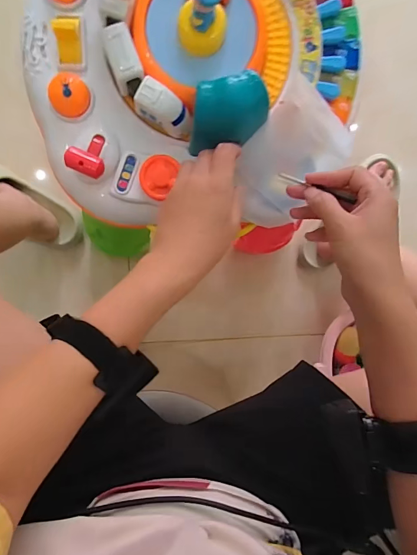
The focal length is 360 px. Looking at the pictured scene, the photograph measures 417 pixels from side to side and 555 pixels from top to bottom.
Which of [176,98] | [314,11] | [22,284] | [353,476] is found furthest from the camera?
[22,284]

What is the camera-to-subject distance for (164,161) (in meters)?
0.39

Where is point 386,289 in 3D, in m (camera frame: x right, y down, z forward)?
(0.134, 0.010, 0.270)

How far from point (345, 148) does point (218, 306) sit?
379 millimetres

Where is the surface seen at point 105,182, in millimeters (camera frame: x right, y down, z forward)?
(-114, -104, 400)

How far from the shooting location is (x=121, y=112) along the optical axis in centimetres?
39.7

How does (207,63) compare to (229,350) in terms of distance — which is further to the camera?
(229,350)

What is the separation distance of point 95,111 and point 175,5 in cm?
13.1

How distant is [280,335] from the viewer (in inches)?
30.45

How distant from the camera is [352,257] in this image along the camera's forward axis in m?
0.29

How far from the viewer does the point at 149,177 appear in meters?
0.39

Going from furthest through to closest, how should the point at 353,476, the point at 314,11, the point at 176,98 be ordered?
the point at 314,11, the point at 176,98, the point at 353,476

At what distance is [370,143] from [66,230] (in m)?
0.64

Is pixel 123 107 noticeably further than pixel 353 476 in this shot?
Yes

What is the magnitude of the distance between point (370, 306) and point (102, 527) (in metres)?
0.28

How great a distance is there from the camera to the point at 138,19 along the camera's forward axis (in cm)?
37.2

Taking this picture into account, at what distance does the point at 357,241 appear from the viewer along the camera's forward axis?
28.7 centimetres

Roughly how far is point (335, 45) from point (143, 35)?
8.60 inches

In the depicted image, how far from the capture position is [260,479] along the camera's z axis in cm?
37.4

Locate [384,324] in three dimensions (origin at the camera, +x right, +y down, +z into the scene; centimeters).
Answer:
(13.6, 3.7, 27.6)

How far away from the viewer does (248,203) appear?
1.367 ft

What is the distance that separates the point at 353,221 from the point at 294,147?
0.475 feet
